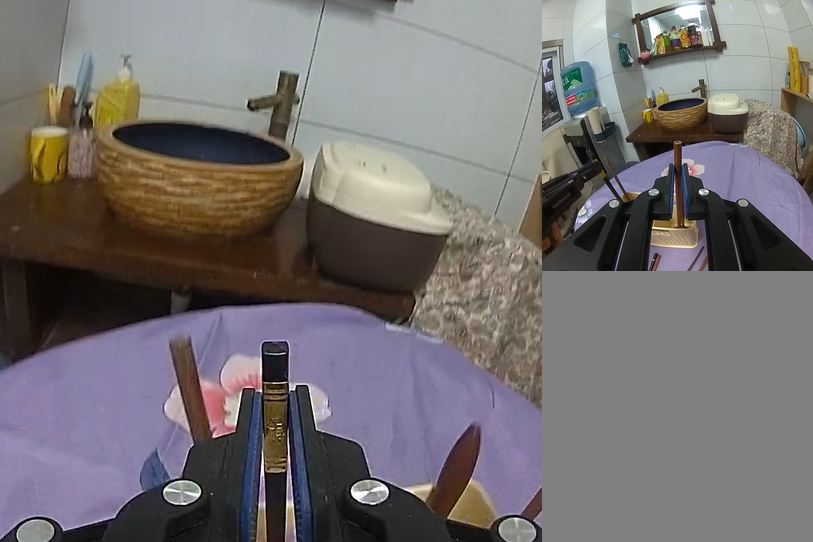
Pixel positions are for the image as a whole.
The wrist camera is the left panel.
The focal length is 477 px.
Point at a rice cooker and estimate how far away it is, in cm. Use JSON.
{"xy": [370, 210], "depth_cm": 67.3}
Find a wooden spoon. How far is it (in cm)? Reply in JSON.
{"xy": [456, 466], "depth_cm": 20.3}
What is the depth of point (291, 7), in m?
0.954
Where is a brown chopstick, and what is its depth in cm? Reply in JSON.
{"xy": [190, 389], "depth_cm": 16.2}
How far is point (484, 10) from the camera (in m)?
0.955
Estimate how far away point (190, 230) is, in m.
0.751
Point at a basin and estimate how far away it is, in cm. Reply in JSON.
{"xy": [201, 179], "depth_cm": 69.5}
